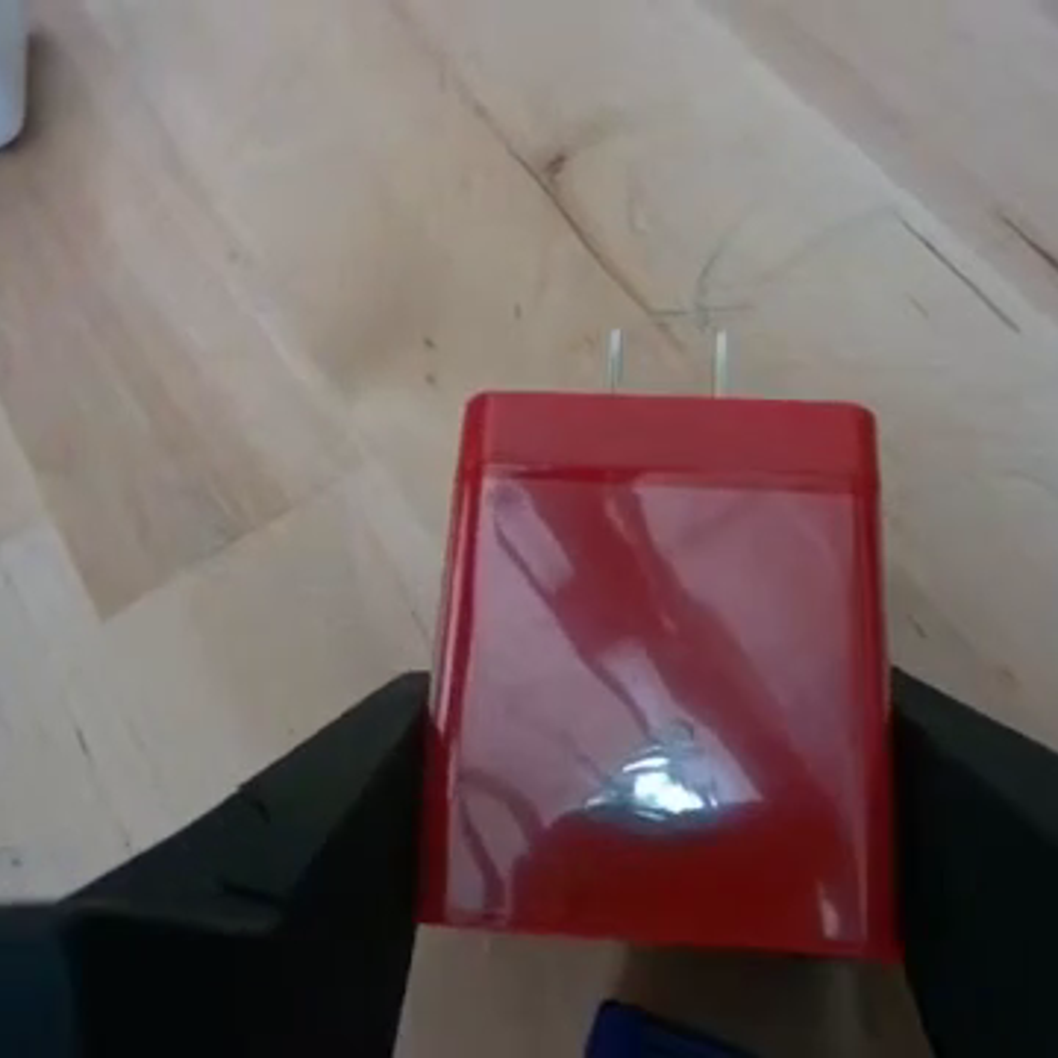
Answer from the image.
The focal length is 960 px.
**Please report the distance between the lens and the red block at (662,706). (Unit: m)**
It's 0.088 m away.

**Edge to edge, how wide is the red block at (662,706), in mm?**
42 mm or so.

